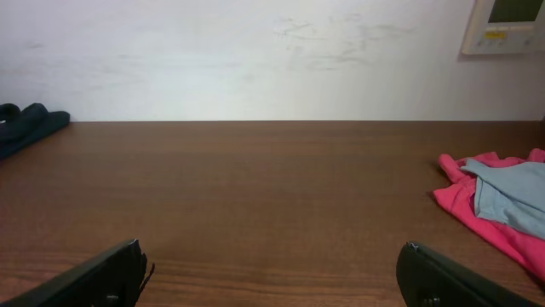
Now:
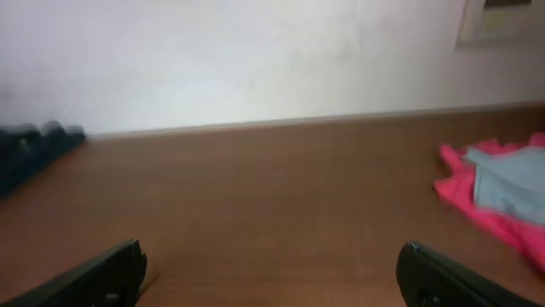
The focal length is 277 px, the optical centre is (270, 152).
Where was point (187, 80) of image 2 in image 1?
[184, 71]
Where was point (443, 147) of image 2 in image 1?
[442, 157]
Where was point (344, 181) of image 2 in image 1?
[339, 183]
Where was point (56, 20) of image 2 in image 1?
out of view
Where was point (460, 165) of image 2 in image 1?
[460, 176]
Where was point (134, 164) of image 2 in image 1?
[120, 152]
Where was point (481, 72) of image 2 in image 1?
[482, 87]
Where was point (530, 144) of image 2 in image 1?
[531, 160]
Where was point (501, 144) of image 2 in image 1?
[500, 158]
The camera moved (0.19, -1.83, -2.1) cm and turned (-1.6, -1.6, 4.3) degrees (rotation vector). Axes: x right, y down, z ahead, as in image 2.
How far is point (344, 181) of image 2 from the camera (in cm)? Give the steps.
In image 1: (339, 183)
Lens distortion: small
With the camera's turn undone = (339, 183) rotated by (1.6, 1.6, -4.3) degrees = (349, 170)
Shift in y = 170 - 181 = -11 px
Pixels from centre = 170 - 152 = 18 px
Depth = (focal length * move down - pixels from centre * move ahead) / shift = (277 * (-1.83) - 18 * (-2.1)) / (-11) = (-506.91 - (-37.8)) / (-11) = -469.11 / (-11) = 42.6 cm
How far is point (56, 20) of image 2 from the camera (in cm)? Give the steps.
In image 1: out of view, so can't triangulate
Depth: about 55.6 cm
